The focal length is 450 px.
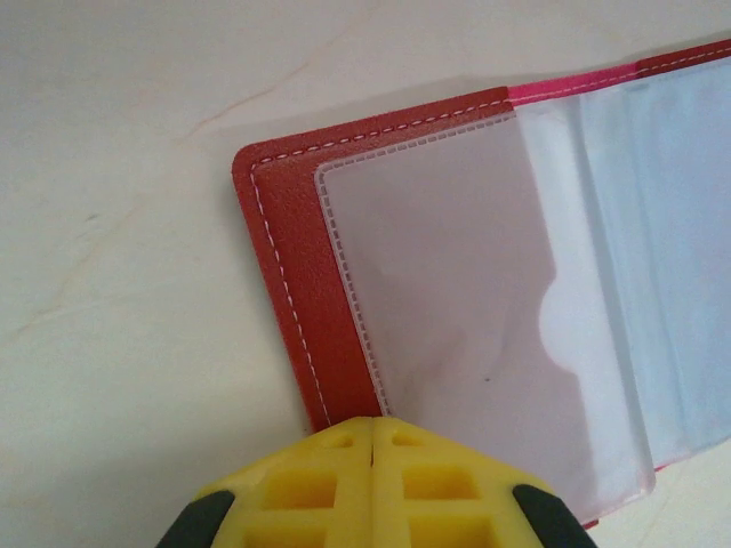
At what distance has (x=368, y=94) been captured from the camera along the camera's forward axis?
0.299ft

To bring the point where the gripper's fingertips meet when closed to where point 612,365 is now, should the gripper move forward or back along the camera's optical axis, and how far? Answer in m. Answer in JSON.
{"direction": "forward", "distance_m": 0.022}

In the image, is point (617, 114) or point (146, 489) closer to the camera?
point (146, 489)

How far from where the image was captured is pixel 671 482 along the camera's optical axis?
12.4cm

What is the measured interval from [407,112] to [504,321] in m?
0.051

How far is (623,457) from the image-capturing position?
119 millimetres

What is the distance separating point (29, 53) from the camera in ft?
0.242

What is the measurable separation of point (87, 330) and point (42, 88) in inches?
1.64

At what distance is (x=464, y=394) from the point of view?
0.101 meters

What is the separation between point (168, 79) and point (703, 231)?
0.135 m

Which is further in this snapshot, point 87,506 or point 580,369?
point 580,369

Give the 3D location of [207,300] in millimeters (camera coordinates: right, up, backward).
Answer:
(-30, -5, -85)

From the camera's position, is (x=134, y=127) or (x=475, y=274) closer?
(x=134, y=127)

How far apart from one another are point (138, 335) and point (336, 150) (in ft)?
0.166

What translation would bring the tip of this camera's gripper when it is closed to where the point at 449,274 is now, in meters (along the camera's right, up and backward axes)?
(0.016, 0.035, -0.004)

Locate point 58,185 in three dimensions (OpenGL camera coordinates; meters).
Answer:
(-0.053, 0.015, -0.076)

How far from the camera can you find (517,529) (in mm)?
54

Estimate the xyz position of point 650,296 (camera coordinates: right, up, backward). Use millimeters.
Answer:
(75, -6, -118)

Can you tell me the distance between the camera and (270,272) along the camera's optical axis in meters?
0.086

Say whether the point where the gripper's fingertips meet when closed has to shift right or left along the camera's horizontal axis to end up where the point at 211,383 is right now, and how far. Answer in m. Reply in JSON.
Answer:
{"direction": "left", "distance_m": 0.031}

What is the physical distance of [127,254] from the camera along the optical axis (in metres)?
0.080

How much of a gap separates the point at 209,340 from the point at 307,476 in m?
0.031

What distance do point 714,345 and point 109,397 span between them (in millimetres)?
151

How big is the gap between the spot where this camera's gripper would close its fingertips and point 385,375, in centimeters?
1.4

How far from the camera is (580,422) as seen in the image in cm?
11.3
